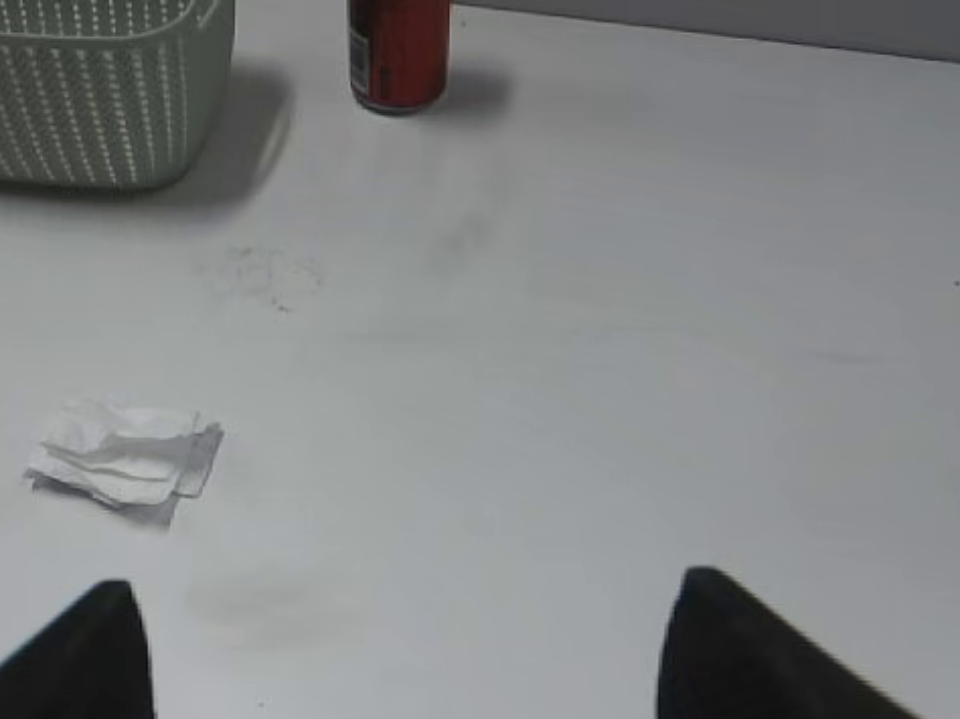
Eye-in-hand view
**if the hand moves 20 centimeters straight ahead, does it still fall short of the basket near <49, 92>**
yep

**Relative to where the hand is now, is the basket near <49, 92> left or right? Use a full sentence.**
Aligning the TCP with the basket near <49, 92> requires a shift to the left.

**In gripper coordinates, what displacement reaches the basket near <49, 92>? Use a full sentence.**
Move the gripper 12.6 centimeters to the left, 4.1 centimeters up and 29.0 centimeters forward.

